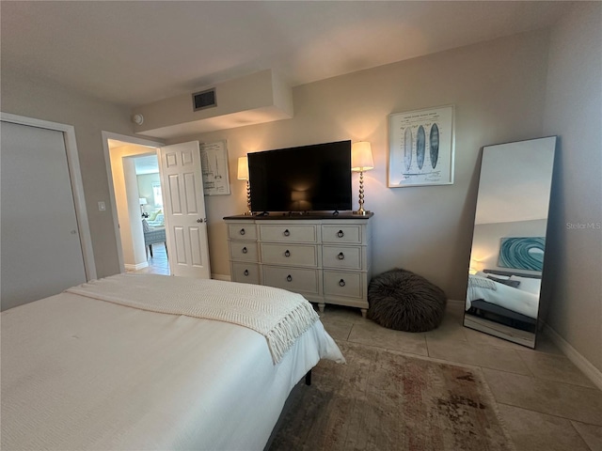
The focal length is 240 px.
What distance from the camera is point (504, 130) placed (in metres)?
2.17

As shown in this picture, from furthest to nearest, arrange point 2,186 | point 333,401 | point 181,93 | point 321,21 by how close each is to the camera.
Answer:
point 181,93 → point 2,186 → point 321,21 → point 333,401

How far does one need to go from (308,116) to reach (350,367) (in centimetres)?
253

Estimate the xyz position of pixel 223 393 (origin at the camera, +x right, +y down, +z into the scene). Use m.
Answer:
(-0.24, 0.52, 0.76)

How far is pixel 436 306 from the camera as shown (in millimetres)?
2160

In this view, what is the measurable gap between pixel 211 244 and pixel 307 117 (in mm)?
2213

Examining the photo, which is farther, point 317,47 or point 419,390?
point 317,47

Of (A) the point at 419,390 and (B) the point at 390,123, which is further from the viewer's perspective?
(B) the point at 390,123

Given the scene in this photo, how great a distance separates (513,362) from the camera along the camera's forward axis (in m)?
1.71

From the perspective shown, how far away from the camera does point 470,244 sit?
93.3 inches

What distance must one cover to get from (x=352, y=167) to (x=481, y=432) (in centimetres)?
210

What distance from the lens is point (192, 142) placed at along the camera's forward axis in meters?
3.27

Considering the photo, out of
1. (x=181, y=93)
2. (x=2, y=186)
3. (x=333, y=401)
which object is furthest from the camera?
(x=181, y=93)

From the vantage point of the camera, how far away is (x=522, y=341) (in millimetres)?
1882

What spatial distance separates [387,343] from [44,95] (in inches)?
157

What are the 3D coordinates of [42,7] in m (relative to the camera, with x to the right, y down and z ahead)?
(-1.65, -1.39, 1.55)

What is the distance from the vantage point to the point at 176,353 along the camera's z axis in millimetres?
880

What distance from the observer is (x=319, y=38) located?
1981 mm

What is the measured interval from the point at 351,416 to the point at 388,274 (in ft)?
4.75

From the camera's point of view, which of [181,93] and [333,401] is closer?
[333,401]

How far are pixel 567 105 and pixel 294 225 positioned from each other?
2334 millimetres

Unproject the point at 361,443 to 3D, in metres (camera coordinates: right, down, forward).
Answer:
(0.30, 1.07, 1.19)

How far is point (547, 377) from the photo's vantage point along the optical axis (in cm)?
156
